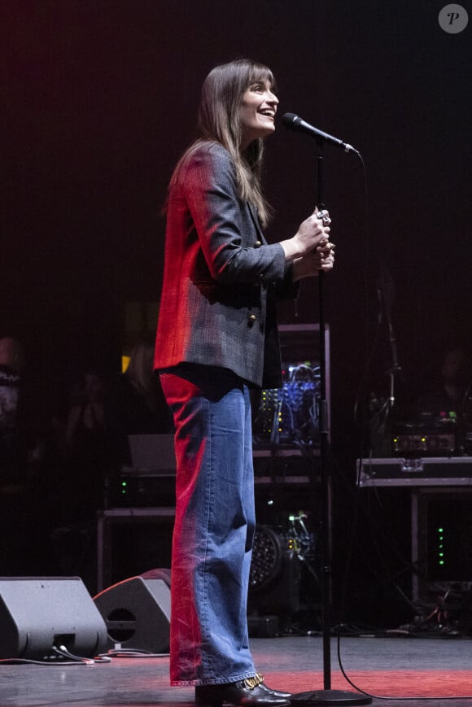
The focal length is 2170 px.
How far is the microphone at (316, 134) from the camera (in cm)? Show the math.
Edge pixels: (282, 115), (359, 156)
Physical size across the line of sight ≈ 20.8 cm
Size in pixels = sqrt((359 - 282)^2 + (156 - 115)^2) = 87 px
Depth = focal length * physical size / size in pixels = 2170 * 20.8 / 87 = 518.8 cm
